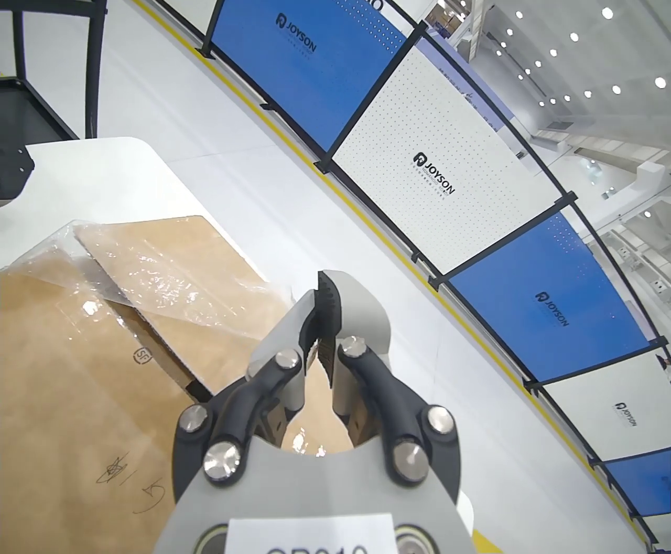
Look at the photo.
Find the distance between the point at (x=361, y=188) and the camera. Give it in feet. Answer in JSON.
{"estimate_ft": 7.4}

Between the point at (x=390, y=158) and the point at (x=440, y=172), how far is it (feet)? Answer in JSON.
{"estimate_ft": 1.3}

Can you tell how far the point at (x=106, y=470) is from the camera (feet)? Answer in JSON.
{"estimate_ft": 0.4}

Checking: how far is the point at (x=390, y=158) from my camera right now (feet)? Answer in JSON.
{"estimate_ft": 6.6}

does the point at (x=65, y=474) sit closer to the lens than the point at (x=440, y=172) does
Answer in JSON.
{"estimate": true}

Please report the distance between the lens and the point at (x=262, y=137). Give it in feet. Answer in JSON.
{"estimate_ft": 6.5}

What's the as-the-crow-flies distance from the point at (x=262, y=137) to the point at (x=65, y=474) (feet)? Answer in JSON.
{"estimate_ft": 7.3}

What's the z-distance of the point at (x=445, y=344) from the camera (feet)? Answer in JSON.
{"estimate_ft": 6.2}

